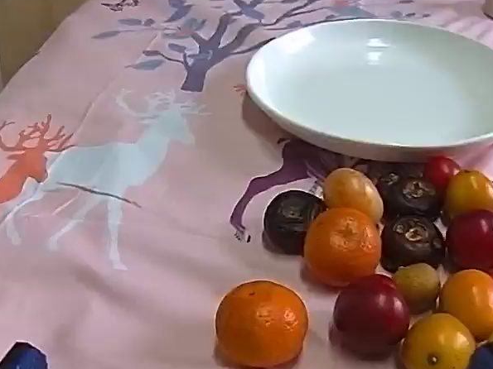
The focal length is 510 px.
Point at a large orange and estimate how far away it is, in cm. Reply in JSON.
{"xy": [261, 317], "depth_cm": 24.2}
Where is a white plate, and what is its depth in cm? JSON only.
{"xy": [367, 88], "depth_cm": 46.8}
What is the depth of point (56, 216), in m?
0.359
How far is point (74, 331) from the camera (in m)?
0.278
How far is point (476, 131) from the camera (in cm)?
40.0
